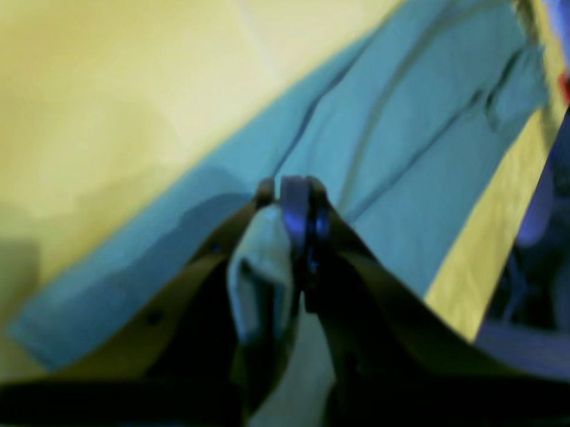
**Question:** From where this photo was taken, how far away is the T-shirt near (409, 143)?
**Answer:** 25.1 centimetres

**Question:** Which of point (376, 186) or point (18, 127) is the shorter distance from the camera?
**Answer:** Point (18, 127)

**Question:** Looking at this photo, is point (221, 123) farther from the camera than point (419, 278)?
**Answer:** No

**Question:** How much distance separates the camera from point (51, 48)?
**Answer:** 11.9 centimetres

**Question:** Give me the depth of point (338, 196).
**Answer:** 20.0 centimetres

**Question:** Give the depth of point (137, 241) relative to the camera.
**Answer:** 13.0 centimetres

